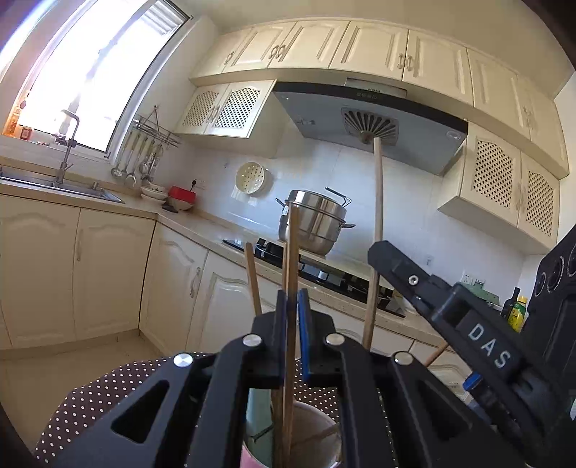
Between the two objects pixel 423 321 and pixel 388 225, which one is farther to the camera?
pixel 388 225

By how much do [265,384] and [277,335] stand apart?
0.022 meters

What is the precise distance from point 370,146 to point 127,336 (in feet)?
5.876

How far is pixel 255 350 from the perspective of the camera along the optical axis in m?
0.072

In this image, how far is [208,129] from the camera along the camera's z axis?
1250 millimetres

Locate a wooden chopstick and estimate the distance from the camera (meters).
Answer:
(292, 252), 0.142 meters

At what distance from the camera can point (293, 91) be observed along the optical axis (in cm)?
84.3

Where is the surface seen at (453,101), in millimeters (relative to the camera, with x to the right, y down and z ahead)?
(763, -654, 664)

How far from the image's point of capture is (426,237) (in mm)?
1060

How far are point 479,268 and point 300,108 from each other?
1343mm

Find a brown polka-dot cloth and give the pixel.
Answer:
[94,396]

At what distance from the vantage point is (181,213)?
4.258 ft

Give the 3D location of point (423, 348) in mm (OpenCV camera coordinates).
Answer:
(421, 339, 546)

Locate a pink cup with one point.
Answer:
(317, 446)

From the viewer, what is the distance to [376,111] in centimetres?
78.0

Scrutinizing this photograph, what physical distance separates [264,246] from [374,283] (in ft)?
3.056

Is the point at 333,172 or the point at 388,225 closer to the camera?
the point at 388,225

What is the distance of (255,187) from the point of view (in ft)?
4.589

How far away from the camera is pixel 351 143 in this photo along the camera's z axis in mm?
1196
